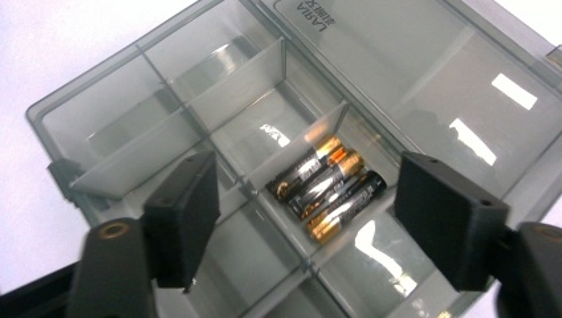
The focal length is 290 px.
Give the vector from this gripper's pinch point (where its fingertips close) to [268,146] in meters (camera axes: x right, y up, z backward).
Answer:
(-0.016, 0.014, -0.064)

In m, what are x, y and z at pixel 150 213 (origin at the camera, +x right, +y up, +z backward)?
(-0.030, -0.013, -0.067)

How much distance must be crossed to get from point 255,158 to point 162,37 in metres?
0.084

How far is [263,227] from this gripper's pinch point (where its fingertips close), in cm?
6.2

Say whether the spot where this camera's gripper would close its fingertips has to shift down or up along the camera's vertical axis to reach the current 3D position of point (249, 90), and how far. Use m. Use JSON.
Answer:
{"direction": "up", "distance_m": 0.046}

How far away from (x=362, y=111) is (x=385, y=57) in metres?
0.073

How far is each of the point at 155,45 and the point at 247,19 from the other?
0.246 feet

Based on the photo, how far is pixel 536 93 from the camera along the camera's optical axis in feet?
0.591

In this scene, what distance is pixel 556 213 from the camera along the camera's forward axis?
0.162 meters

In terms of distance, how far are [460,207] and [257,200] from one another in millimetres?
111

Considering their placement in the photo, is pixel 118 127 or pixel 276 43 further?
pixel 118 127

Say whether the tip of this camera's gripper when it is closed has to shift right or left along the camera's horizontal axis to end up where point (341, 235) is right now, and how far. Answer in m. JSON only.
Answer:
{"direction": "right", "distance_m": 0.023}

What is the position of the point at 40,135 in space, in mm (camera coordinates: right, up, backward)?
(-118, 11, -140)

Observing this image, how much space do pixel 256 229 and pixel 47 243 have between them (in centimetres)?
12.1

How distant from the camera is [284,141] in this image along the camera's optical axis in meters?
0.177

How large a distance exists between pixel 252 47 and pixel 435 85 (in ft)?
0.403

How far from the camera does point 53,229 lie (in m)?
0.166

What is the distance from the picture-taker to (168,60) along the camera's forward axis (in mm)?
196

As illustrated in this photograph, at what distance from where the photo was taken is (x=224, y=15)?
20.5 centimetres

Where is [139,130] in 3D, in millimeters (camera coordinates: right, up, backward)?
(-89, 18, -181)

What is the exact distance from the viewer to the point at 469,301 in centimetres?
15.0

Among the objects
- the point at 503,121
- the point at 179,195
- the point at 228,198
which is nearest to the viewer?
the point at 179,195

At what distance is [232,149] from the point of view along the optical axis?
0.176 metres

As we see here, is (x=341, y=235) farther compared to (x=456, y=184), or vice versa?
(x=341, y=235)

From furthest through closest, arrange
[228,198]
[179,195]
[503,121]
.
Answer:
[503,121] > [228,198] > [179,195]

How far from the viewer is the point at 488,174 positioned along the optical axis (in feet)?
0.548

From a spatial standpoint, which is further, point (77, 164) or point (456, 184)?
point (77, 164)
